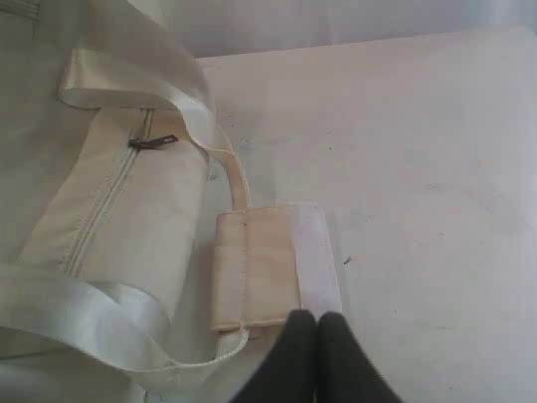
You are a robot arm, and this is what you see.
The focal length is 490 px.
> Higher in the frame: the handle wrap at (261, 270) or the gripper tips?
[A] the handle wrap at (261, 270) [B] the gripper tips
[A]
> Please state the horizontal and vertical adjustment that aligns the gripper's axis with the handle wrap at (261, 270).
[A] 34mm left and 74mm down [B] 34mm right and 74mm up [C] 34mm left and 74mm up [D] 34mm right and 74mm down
[A]
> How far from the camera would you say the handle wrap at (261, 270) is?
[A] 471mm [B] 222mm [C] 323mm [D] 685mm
[C]
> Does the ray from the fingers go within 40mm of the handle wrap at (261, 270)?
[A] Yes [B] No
[B]
